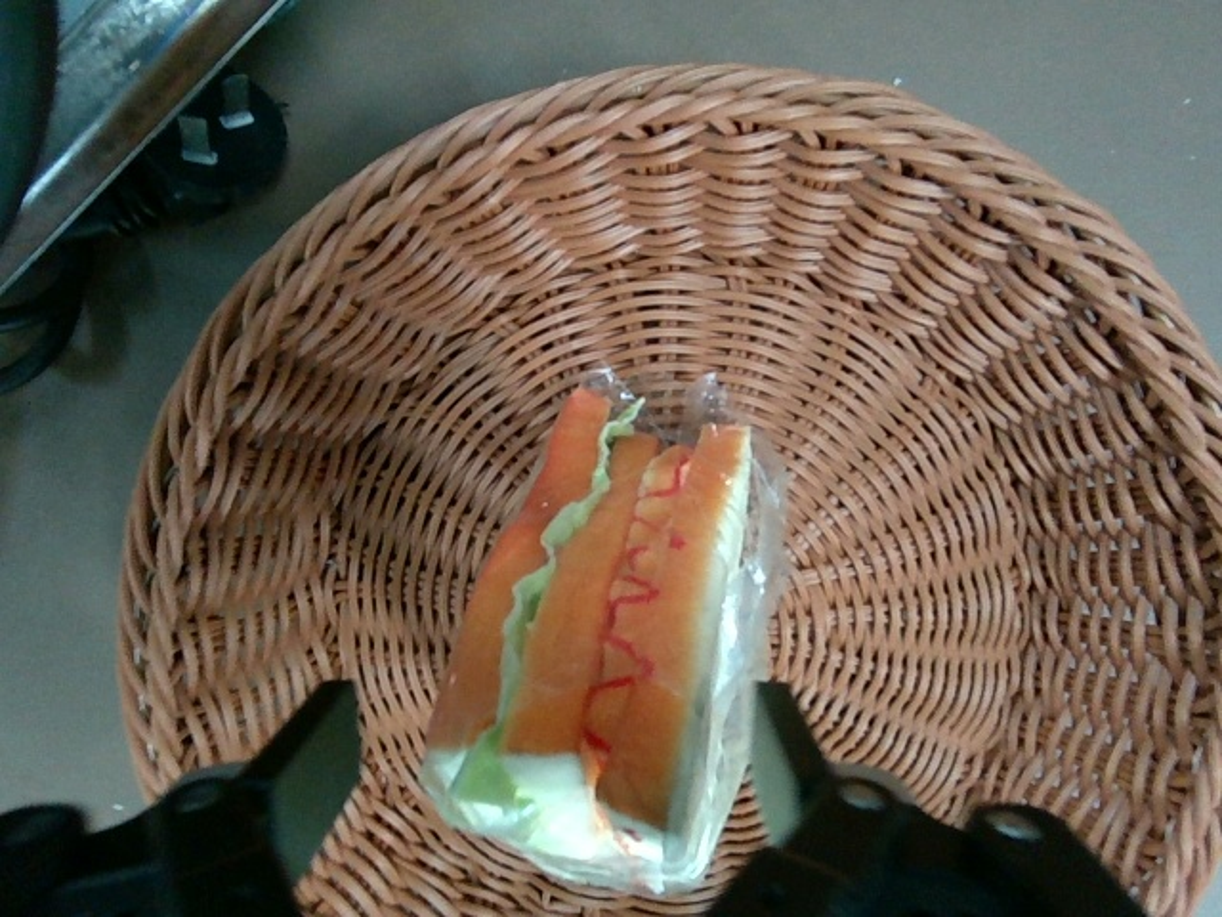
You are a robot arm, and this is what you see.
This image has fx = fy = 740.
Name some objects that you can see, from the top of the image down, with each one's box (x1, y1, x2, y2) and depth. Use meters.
1. brown wicker basket: [120, 67, 1222, 915]; 0.219 m
2. wrapped hot dog sandwich: [424, 376, 783, 892]; 0.113 m

